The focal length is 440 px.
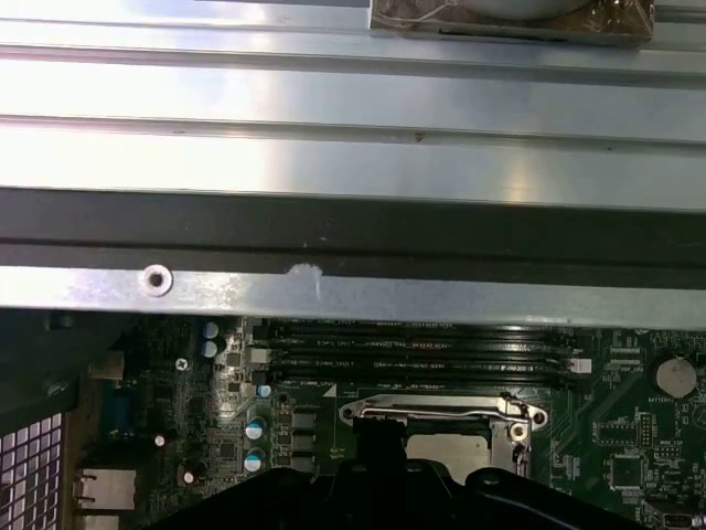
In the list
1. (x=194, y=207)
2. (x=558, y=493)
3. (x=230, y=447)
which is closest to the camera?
(x=194, y=207)

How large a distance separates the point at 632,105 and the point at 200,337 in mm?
276

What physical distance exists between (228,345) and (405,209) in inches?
6.75

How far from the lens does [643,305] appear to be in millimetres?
69

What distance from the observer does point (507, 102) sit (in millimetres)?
252

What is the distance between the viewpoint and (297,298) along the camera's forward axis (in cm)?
6.9

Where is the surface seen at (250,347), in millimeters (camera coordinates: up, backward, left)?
(-37, -210, 49)

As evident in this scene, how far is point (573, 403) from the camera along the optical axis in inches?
8.62

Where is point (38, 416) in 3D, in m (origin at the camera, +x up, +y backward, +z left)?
(-0.055, -0.162, 0.118)

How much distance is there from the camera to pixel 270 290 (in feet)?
0.225

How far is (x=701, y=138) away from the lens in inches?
9.95

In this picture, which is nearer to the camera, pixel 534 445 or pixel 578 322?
pixel 578 322

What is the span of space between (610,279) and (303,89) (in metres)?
0.221

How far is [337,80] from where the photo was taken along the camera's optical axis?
25.0cm

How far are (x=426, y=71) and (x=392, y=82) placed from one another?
21mm

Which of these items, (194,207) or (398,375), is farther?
(398,375)

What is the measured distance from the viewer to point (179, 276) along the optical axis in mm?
68

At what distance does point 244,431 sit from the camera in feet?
0.706

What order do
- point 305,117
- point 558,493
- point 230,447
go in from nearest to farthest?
point 558,493 → point 230,447 → point 305,117

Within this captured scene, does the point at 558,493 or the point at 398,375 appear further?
the point at 398,375

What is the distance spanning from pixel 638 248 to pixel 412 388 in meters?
0.161

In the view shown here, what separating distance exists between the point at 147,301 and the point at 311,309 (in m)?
0.026

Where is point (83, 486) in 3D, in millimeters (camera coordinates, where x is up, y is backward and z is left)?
(-92, -184, 115)
